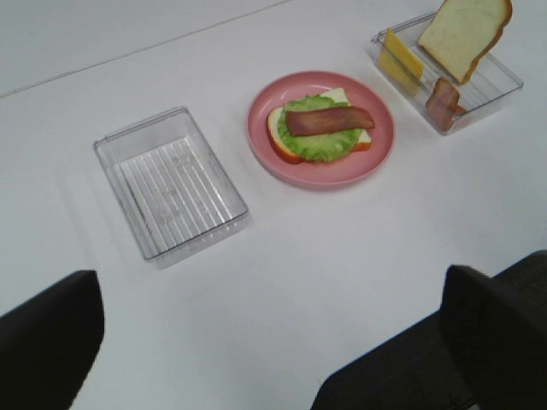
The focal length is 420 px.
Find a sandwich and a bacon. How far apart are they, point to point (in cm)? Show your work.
Sandwich: at (316, 128), depth ≈ 58.1 cm
Bacon: at (338, 119), depth ≈ 58.9 cm
Offset across the image ≈ 3.5 cm
Depth offset = 58.9 - 58.1 = 0.8 cm
Straight-line distance = √(offset across the image² + depth offset²) = √(3.5² + 0.8²) = 3.6 cm
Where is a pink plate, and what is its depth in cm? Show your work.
Location: (312, 175)
Opposite edges: (247, 130), (394, 130)
Size in the image = 394 - 247 = 147 px
True size ≈ 20.7 cm
Depth = focal length × true size / size in the image = 420 × 20.7 / 147 = 59.1 cm
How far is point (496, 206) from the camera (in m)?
0.567
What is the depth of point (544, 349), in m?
0.081
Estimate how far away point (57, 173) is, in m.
0.576
